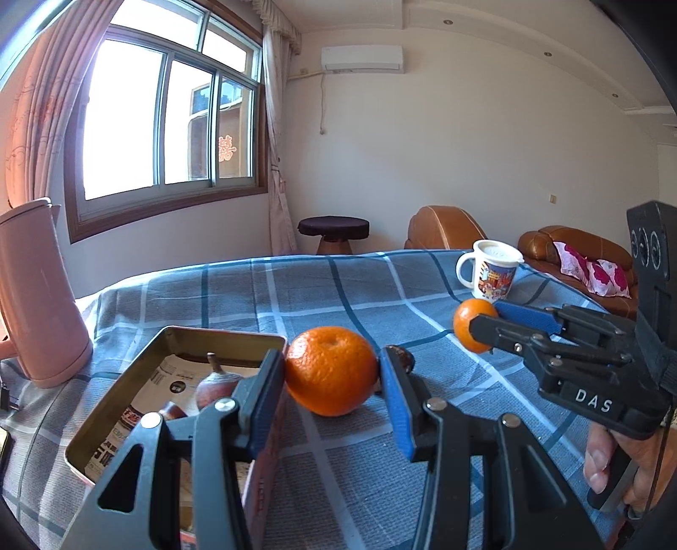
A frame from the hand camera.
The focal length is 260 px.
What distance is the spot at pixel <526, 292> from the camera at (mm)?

403 millimetres

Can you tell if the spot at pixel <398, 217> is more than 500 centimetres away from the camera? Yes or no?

no

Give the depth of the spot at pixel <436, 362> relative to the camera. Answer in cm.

27.6 centimetres

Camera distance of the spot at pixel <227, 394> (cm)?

17.3 centimetres

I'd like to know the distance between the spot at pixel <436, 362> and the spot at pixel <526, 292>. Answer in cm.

30.2 centimetres

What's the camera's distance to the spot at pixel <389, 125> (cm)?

203.9 centimetres

